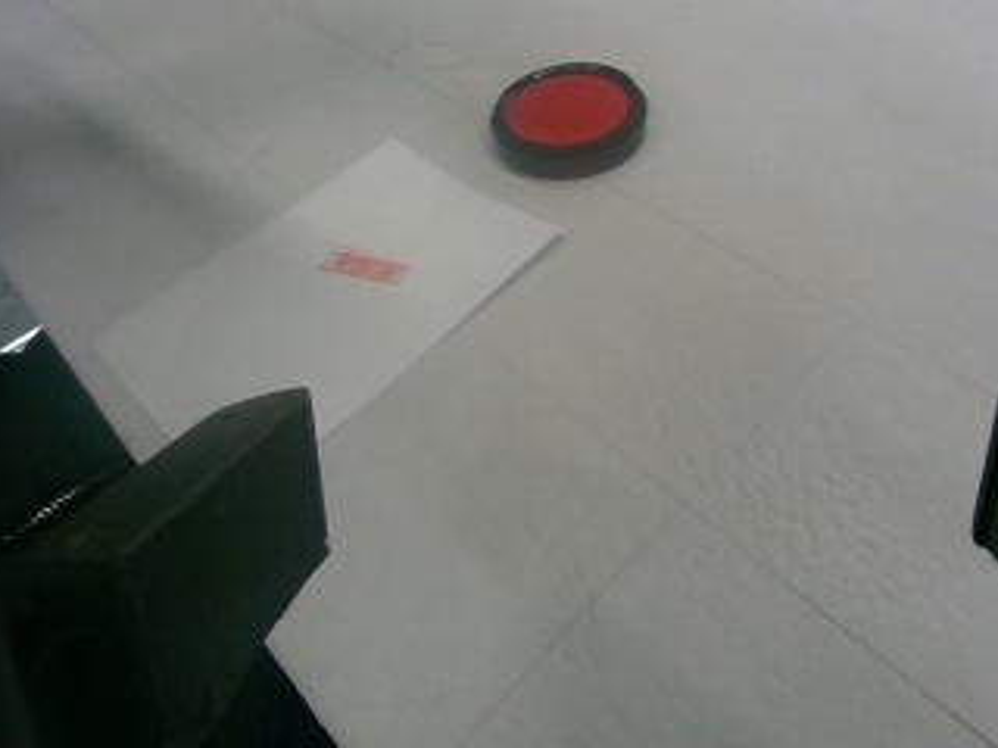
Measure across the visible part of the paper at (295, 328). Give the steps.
True size ≈ 14.7 cm
Edge pixels: (158, 421), (487, 201)
Apparent size = √((487 − 158)² + (421 − 201)²) = 396 px
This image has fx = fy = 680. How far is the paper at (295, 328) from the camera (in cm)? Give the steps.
Distance = focal length × true size ÷ apparent size = 680 × 14.7 ÷ 396 = 25.2 cm
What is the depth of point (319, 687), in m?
0.18
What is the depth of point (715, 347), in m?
0.23
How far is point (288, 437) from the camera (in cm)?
8.3
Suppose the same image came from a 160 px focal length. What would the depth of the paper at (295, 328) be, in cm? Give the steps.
Distance = focal length × true size ÷ apparent size = 160 × 14.7 ÷ 396 = 5.9 cm
